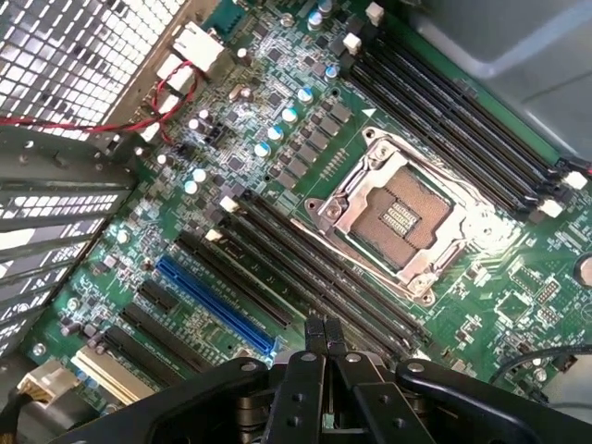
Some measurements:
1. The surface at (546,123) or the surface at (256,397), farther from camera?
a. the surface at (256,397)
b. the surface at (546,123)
b. the surface at (546,123)
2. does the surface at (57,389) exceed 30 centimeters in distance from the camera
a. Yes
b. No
b. No
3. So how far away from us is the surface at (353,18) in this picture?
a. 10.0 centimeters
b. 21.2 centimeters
b. 21.2 centimeters
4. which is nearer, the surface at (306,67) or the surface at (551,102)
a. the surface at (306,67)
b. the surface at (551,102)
b. the surface at (551,102)
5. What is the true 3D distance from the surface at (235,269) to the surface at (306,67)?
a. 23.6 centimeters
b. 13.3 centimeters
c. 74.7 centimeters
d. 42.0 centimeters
b. 13.3 centimeters
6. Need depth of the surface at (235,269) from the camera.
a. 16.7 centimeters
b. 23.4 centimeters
b. 23.4 centimeters
